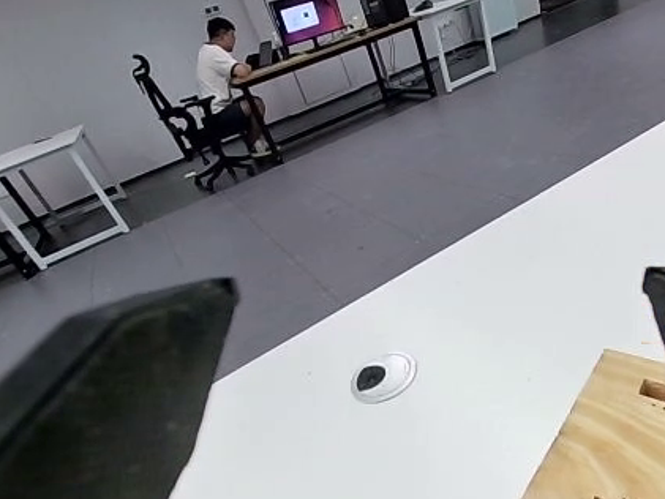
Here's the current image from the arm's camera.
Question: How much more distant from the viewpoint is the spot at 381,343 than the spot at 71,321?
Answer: 14.4 inches

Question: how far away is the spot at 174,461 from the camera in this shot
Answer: 3.0 inches

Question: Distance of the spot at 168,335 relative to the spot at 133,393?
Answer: 0.4 inches

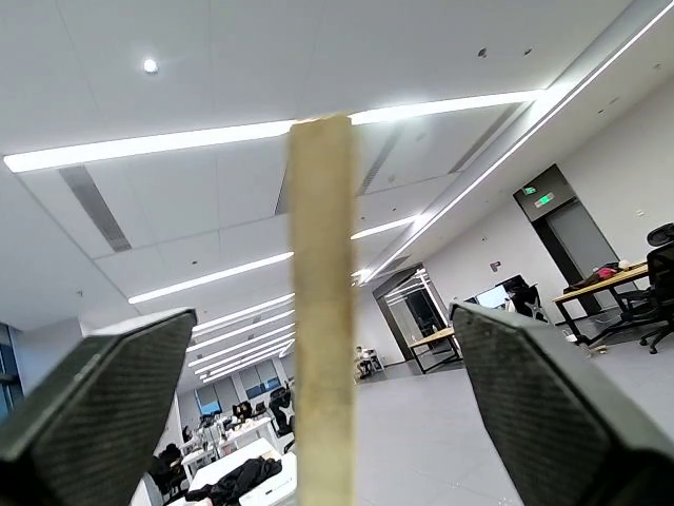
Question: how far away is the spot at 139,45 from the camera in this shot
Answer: 54.9 inches

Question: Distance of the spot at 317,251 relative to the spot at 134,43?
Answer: 73.6 inches

